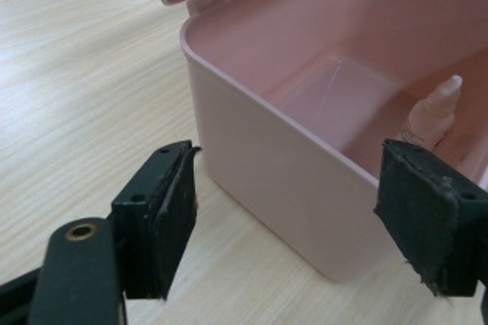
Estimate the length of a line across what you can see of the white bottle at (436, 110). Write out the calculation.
Actual size ≈ 2.9 cm
Opposite edges: (418, 102), (454, 119)
Apparent size = sqrt((454 - 418)^2 + (119 - 102)^2) = 40 px
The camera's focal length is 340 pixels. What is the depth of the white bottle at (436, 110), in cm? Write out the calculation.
Distance from the camera = focal length * actual size / apparent size = 340 * 2.9 / 40 = 24.6 cm
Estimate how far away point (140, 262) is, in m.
0.07
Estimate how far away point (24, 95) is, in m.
0.30
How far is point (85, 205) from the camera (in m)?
0.24
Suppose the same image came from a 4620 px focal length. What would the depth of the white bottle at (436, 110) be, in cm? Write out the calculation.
Distance from the camera = focal length * actual size / apparent size = 4620 * 2.9 / 40 = 334.9 cm
